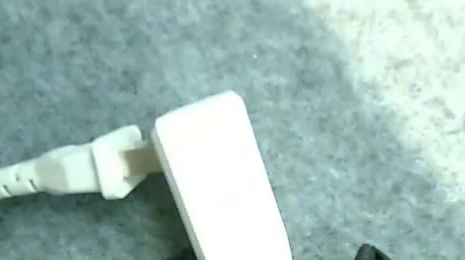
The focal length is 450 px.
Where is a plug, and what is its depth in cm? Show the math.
Position in the image: (204, 143)
Edge pixels: (185, 225), (274, 195)
Size in pixels = √((274 - 185)² + (225 - 195)²) = 94 px
Physical size ≈ 2.1 cm
Distance = focal length × physical size / size in pixels = 450 × 2.1 / 94 = 10.1 cm
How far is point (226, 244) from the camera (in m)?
0.102
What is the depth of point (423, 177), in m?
0.127
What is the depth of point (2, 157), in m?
0.124
